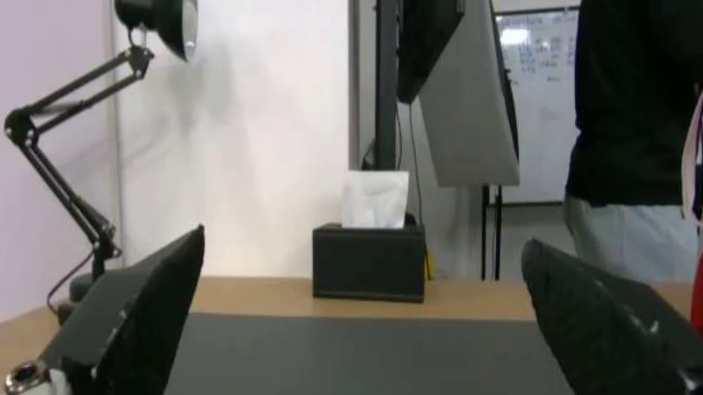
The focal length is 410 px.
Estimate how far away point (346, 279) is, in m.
0.738
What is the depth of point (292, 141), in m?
0.908
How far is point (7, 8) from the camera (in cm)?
88.9
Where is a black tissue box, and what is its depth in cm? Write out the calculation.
Position in the image: (360, 263)
Endpoints: (313, 261), (425, 264)
Apparent size = sqrt((425 - 313)**2 + (264 - 261)**2) = 112 px
Physical size ~ 19.7 cm
Distance = focal length * physical size / apparent size = 410 * 19.7 / 112 = 72.1 cm
